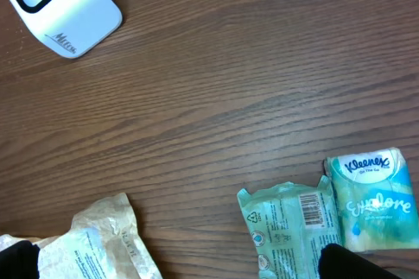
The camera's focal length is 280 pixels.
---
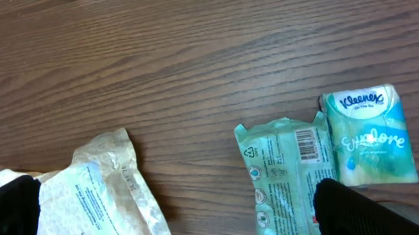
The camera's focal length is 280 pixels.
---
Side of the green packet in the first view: right.
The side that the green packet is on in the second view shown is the right.
